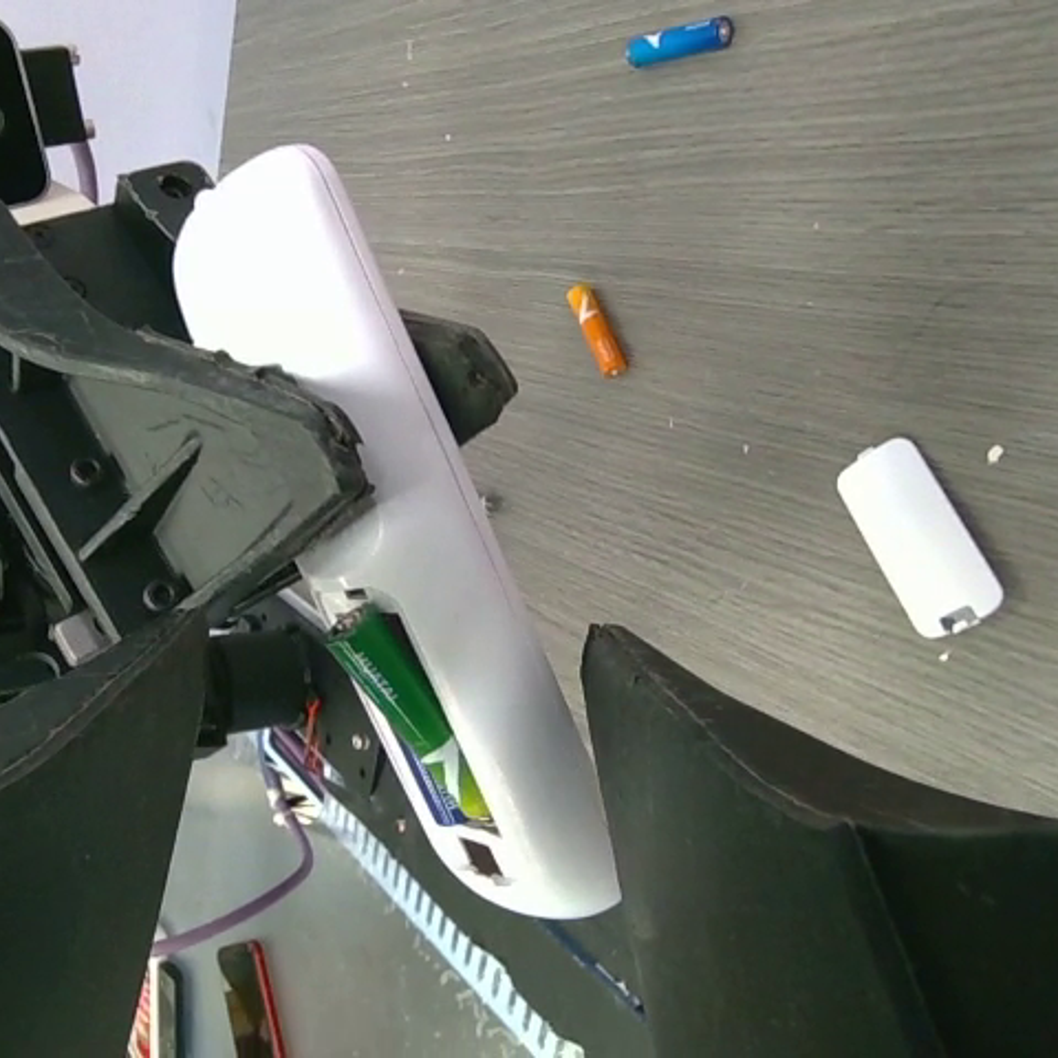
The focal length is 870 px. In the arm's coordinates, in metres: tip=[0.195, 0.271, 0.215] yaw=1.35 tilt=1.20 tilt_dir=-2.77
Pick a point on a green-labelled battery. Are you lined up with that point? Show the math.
Green-labelled battery: pixel (369, 644)
Going straight down, the gripper lands at: (392, 632)
Gap right in the image: about 0.003 m
Gap up in the image: about -0.001 m
Image right, in the arm's axes = (cos(yaw), sin(yaw)) = (cos(1.35), sin(1.35)) = (0.219, 0.976)
Image up, in the arm's axes = (-sin(yaw), cos(yaw)) = (-0.976, 0.219)
Move = gap right * image right + gap up * image up = 0.003 * (0.219, 0.976) + (-0.001) * (-0.976, 0.219) = (0.002, 0.003) m
New position = tip + move = (0.195, 0.271) + (0.002, 0.003) = (0.197, 0.274) m
Distance to move = sqrt(0.002^2 + 0.003^2) = 0.004 m
Lined up (within 0.02 m)? 0.004 < 0.02, so yes
